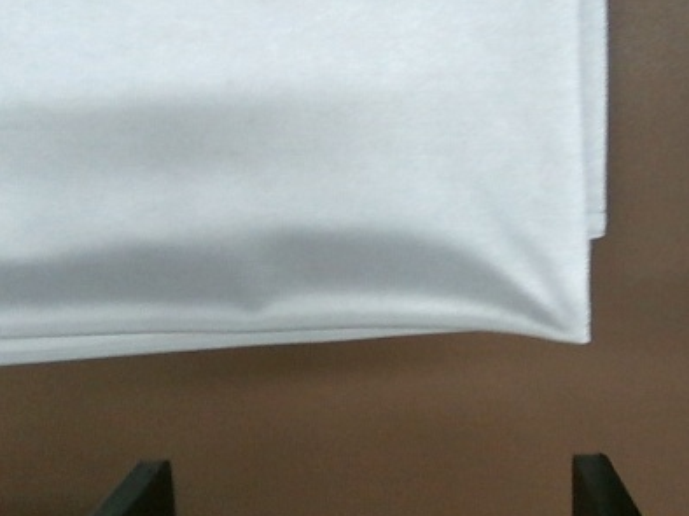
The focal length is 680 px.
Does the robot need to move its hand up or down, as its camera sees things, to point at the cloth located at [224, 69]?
up

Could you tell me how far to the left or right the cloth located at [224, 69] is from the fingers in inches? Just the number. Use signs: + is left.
2.5

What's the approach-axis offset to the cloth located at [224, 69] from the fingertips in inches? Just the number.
4.3

